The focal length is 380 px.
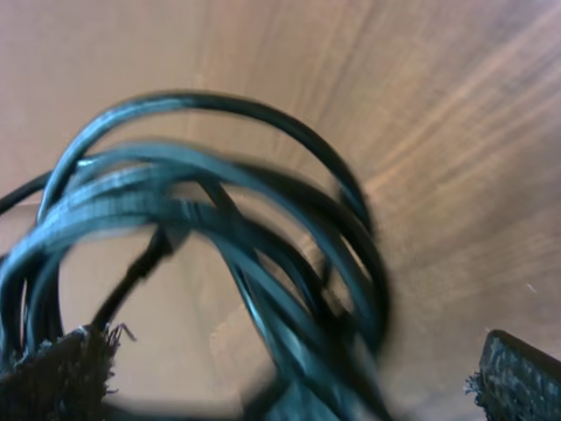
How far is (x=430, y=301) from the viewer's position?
0.261 meters

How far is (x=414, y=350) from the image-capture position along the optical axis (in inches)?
11.17

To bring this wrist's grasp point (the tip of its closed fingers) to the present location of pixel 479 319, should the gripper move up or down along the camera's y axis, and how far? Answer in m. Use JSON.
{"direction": "down", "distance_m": 0.033}

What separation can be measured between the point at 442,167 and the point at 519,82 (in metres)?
0.066

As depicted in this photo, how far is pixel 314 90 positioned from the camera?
34.8 centimetres

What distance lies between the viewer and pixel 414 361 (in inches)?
11.25

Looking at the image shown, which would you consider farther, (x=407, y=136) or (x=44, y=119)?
(x=44, y=119)

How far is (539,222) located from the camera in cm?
18.6

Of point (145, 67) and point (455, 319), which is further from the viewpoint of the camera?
point (145, 67)

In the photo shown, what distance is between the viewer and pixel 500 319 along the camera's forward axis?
8.42 inches

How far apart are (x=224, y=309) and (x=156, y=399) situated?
286mm

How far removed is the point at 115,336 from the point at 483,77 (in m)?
0.889

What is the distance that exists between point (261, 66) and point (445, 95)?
0.266 meters

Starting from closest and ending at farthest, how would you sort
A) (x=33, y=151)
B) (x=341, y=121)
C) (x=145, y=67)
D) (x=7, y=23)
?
1. (x=341, y=121)
2. (x=7, y=23)
3. (x=145, y=67)
4. (x=33, y=151)

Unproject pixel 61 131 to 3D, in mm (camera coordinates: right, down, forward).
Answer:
(-382, -138, 678)

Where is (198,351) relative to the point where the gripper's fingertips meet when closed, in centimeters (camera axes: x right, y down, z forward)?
(-19.8, 29.8, 81.2)

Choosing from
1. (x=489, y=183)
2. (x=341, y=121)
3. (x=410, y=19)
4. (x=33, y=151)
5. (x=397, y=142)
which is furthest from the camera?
(x=33, y=151)

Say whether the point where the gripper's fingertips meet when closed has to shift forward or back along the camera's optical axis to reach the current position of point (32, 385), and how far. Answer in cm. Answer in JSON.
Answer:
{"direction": "back", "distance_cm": 2.5}

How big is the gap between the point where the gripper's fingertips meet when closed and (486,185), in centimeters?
16.8

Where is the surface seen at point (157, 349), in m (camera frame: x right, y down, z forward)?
(-0.280, 0.316, 0.879)

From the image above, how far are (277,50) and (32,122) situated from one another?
1.546 feet

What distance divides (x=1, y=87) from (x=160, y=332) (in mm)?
585

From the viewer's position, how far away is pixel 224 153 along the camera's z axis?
0.598 m

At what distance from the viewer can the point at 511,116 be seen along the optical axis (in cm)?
19.0

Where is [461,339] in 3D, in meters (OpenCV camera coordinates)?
(0.119, 0.085, 0.242)

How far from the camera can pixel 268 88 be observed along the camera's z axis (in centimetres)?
43.3

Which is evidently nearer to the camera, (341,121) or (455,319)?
(455,319)
